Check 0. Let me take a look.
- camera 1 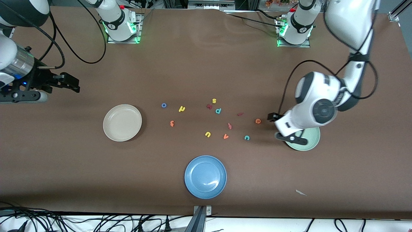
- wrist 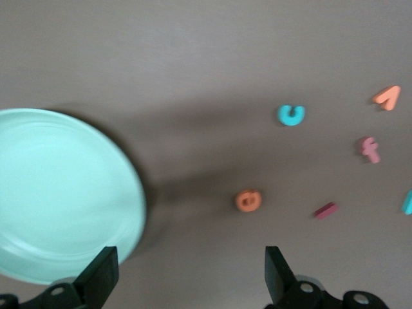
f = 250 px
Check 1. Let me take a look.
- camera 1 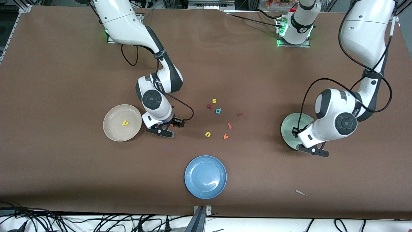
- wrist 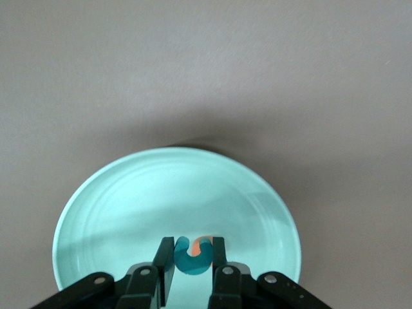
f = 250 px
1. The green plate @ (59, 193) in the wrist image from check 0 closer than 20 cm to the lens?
No
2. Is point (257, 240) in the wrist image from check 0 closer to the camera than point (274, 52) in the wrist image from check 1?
No
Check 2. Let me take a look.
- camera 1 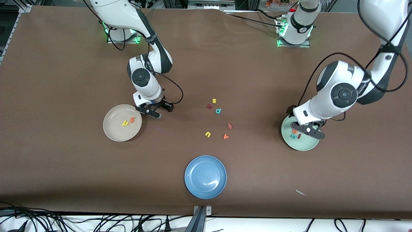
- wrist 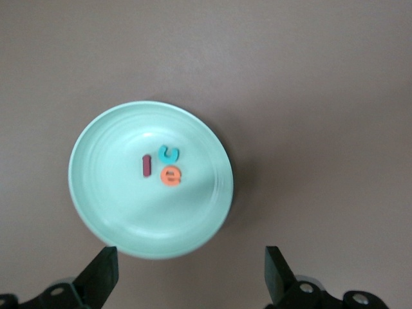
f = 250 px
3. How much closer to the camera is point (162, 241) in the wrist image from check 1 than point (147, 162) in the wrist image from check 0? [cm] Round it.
12 cm
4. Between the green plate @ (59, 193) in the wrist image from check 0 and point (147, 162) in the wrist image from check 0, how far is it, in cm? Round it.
10 cm
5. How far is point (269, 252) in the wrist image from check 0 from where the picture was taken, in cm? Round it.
14 cm
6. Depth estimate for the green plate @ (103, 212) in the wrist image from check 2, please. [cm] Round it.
32 cm
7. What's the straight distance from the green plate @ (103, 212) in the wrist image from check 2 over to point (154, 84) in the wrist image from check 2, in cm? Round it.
17 cm
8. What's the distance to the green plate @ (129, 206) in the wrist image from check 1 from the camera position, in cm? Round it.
20 cm
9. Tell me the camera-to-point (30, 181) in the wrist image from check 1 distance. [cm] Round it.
21 cm
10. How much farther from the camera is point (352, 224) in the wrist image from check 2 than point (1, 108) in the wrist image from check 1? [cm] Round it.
14 cm
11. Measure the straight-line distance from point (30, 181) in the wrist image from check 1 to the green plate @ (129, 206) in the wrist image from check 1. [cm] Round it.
9 cm
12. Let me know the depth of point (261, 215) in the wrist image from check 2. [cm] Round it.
33 cm
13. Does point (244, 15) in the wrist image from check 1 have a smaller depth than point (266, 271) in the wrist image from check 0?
No
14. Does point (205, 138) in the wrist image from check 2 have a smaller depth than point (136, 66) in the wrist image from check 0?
No
